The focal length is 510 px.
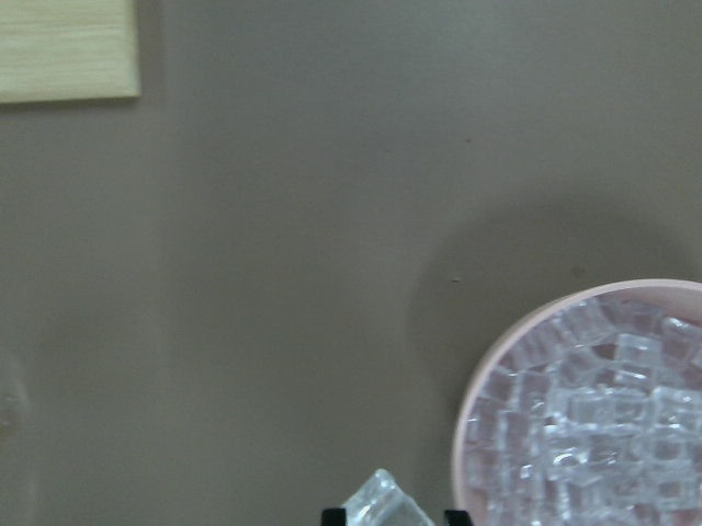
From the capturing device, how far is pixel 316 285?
0.355m

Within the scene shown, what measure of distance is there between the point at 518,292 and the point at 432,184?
0.306ft

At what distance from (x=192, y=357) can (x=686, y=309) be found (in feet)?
1.028

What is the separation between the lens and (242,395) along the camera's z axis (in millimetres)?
365

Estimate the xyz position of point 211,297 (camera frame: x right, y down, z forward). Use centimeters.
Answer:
(-10.1, 2.6, 36.2)

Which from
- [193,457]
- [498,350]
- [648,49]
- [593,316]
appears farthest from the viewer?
[193,457]

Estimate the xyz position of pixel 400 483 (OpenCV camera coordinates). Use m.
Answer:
(0.034, 0.158, 0.359)

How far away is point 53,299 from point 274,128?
205mm

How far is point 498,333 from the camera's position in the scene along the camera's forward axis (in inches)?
13.68

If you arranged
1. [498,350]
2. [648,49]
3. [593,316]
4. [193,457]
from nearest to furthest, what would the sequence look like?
[498,350] < [593,316] < [648,49] < [193,457]

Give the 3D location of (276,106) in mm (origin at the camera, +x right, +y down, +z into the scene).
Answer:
(-52, -106, 349)

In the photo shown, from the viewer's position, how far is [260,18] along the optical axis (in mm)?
345

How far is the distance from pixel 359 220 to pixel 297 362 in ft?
0.359

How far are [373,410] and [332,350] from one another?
0.169ft

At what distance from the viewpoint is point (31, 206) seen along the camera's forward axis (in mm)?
367

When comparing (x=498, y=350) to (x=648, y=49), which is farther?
(x=648, y=49)

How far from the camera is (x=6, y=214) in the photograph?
369 mm

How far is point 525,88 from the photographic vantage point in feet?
1.100

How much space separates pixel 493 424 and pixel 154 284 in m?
0.247

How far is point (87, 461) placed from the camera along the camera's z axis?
0.377 meters

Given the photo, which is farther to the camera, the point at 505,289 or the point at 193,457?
the point at 193,457

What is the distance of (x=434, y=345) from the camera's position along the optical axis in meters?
0.351

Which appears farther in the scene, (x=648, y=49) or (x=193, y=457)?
(x=193, y=457)
